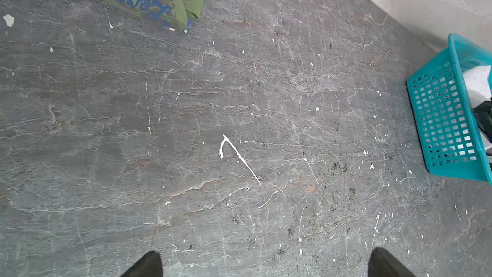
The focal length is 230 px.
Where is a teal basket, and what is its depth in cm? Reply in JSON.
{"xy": [455, 157], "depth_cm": 41.1}
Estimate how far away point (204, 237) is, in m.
0.228
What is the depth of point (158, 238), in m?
0.208
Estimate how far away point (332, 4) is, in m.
0.431
